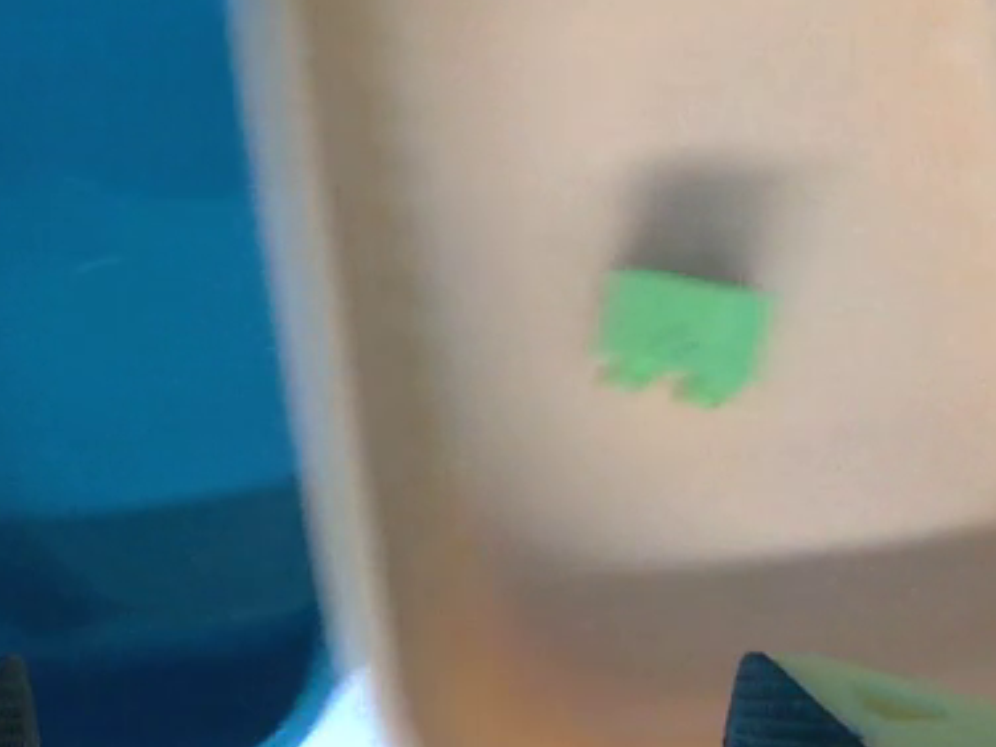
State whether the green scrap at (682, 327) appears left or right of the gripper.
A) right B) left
A
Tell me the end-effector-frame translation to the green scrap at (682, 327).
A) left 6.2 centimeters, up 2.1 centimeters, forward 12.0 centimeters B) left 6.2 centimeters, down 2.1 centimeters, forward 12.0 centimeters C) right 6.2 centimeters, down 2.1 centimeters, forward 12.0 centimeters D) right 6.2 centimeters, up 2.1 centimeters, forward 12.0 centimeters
C
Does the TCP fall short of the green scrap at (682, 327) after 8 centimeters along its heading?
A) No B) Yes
B
